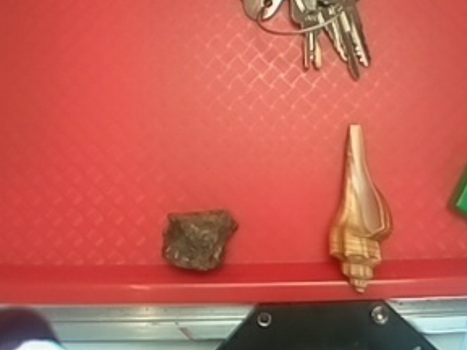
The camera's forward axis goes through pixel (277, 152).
Query: Roughly where is the brown rock relative to the camera, in m? Use x right, y up, z forward for the axes and give x, y, z.
Result: -0.037, -0.043, 0.263
Query: Give the position of the seashell in the camera frame (x right, y up, z forward), in m.
Result: 0.041, -0.029, 0.277
